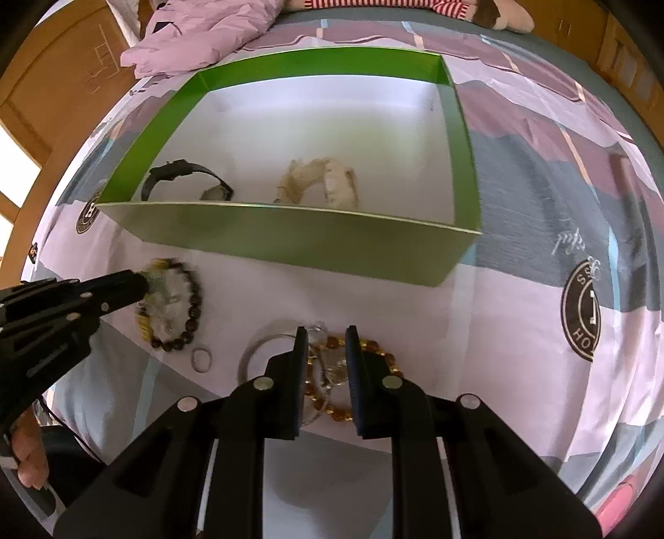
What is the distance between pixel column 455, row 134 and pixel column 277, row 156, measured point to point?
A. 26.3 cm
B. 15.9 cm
B
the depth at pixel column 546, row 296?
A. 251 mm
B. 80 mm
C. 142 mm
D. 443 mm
C
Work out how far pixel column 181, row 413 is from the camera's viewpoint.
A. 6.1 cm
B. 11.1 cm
A
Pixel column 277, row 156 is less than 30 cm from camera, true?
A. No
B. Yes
B
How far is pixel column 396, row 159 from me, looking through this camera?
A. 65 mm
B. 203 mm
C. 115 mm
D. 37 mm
B
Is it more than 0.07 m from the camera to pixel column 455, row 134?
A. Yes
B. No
A
